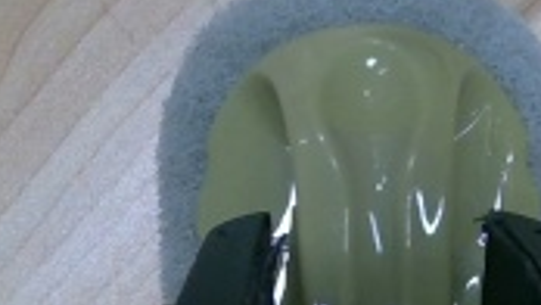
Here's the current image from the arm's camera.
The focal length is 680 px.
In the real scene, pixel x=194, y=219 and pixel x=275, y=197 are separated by two inches, point to point.
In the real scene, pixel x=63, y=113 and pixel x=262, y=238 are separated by three inches, point to point.
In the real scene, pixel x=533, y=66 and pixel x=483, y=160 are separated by two inches, point to point.
